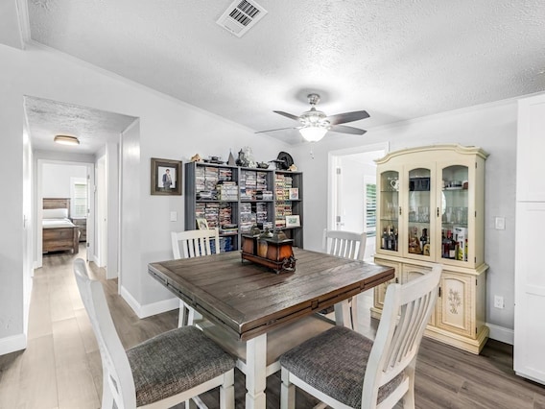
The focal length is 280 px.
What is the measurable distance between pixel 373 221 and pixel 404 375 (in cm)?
460

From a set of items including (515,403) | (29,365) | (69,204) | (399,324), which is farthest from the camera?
(69,204)

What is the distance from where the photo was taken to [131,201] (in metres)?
3.51

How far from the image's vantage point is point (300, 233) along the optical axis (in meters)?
4.52

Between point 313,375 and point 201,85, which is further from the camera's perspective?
point 201,85

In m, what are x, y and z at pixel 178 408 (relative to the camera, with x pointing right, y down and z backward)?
(-0.61, 1.34, -1.86)

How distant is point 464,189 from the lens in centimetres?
260

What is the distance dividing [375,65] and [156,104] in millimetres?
2461

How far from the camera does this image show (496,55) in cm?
193

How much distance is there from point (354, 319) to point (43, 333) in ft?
9.98

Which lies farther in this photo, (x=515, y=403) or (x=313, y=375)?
(x=515, y=403)

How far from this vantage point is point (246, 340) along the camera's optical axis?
109cm

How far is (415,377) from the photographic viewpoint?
2.05 m

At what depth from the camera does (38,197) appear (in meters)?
5.32

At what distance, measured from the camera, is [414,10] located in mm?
1648

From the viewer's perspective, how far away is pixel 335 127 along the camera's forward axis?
2.58 m

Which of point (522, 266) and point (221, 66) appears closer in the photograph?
point (522, 266)

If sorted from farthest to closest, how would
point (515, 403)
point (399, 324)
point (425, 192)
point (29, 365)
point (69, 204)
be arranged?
point (69, 204) > point (425, 192) > point (29, 365) > point (515, 403) > point (399, 324)

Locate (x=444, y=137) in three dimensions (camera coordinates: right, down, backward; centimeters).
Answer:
(186, -72, -292)

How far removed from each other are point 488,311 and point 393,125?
2226 millimetres

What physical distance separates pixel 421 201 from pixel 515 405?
1792 millimetres

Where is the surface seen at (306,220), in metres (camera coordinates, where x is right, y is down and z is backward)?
(0.56, 0.26, -4.49)

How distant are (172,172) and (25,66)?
1.57m
